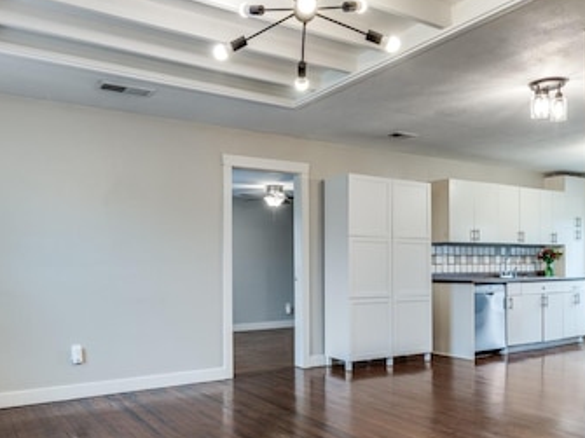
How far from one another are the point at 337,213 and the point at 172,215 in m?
1.72

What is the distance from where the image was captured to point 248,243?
9.02 metres

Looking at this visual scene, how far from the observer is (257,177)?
7173mm

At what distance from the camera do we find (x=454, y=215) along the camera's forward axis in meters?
6.55

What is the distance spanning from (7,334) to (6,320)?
0.35 ft

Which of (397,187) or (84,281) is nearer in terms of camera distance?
(84,281)

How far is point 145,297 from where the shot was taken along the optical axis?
4620 mm

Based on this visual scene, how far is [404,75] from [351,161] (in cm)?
224

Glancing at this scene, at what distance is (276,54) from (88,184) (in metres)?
1.92

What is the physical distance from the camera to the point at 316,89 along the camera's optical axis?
14.2 ft

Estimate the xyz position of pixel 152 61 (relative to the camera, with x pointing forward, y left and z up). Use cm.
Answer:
(383, 98, 109)

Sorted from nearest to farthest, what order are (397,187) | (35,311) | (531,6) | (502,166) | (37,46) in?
(531,6) → (37,46) → (35,311) → (397,187) → (502,166)

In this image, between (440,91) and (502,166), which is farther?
(502,166)

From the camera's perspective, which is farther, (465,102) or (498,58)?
(465,102)

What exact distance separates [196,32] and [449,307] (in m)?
4.21

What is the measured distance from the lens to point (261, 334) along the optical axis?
818cm

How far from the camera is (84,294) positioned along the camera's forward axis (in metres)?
4.33

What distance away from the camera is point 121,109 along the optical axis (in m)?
4.56

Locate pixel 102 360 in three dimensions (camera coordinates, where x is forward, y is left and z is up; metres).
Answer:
(4.35, 1.59, -1.18)

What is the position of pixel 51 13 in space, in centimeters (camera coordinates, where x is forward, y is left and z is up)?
(320, 141, 119)

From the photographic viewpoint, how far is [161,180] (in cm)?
478

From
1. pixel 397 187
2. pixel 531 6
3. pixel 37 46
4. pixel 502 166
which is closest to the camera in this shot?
pixel 531 6

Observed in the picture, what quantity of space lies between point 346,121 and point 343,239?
1.18 m
